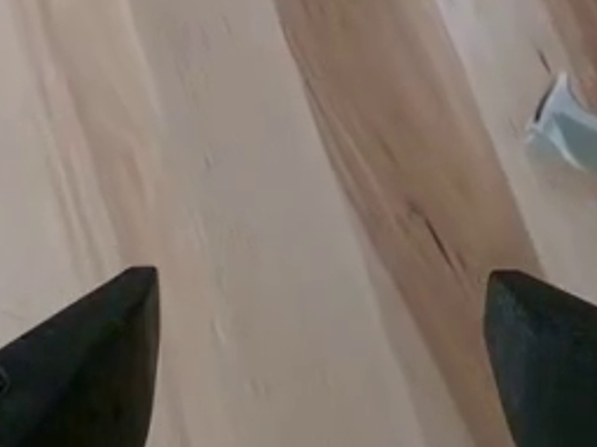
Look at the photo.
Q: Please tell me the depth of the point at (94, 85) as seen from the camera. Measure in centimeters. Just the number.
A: 24.0
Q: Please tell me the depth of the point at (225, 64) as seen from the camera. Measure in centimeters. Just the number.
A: 22.9
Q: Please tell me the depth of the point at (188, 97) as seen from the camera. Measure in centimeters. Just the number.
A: 23.1
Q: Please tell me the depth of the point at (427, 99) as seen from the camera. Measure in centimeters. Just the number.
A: 21.3
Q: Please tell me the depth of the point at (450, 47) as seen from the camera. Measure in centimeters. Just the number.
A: 21.2
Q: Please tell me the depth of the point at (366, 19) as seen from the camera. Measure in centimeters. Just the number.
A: 21.9
